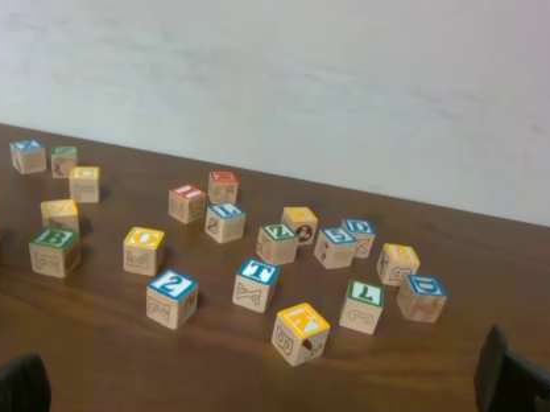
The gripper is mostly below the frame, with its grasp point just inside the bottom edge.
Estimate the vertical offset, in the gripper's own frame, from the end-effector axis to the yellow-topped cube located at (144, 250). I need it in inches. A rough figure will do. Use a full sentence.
The up/down offset of the yellow-topped cube located at (144, 250) from the tool axis, in the tool frame, is 4 inches down.
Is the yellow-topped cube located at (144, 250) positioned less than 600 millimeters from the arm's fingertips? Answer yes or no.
yes
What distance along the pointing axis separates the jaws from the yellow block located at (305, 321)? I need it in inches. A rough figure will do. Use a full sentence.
The forward distance from the fingertips along the gripper's axis to the yellow block located at (305, 321) is 7 inches.
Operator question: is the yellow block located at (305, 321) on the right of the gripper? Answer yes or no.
yes
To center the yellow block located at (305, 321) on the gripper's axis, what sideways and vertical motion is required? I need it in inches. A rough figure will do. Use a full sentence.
The in-plane displacement from the gripper axis to the yellow block located at (305, 321) amounts to 1 inch right and 5 inches down.
